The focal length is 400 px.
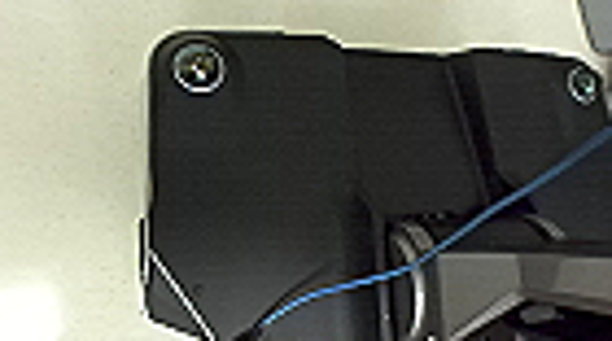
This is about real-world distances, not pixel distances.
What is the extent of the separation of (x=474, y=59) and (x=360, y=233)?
308 millimetres

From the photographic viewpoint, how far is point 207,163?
434 mm

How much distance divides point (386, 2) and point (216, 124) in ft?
1.932

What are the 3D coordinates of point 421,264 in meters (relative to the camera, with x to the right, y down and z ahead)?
(0.105, 0.085, 0.352)

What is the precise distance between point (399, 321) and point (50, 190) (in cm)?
59.1

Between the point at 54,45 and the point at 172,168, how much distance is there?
447 millimetres

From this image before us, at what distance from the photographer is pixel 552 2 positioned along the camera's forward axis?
37.98 inches

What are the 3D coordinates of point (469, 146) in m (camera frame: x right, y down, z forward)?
(0.227, -0.033, 0.537)

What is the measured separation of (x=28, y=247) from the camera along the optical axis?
64.6 centimetres

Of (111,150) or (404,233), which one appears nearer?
(404,233)

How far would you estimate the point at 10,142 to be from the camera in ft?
2.184

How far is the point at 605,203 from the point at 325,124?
0.419 metres

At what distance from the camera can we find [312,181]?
17.45 inches

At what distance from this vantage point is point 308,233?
42.5cm

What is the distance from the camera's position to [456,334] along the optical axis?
0.324 m

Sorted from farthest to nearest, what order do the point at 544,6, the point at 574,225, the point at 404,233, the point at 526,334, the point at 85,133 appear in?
the point at 544,6 → the point at 85,133 → the point at 574,225 → the point at 404,233 → the point at 526,334

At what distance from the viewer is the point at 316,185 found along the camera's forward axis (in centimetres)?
44.2

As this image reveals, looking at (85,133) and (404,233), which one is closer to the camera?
(404,233)

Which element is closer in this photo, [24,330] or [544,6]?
[24,330]

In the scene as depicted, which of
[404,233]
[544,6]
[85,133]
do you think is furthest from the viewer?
[544,6]

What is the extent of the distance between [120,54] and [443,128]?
22.22 inches

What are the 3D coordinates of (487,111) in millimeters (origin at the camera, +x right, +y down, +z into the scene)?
(244, -79, 521)

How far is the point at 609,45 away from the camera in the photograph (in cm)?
93.5
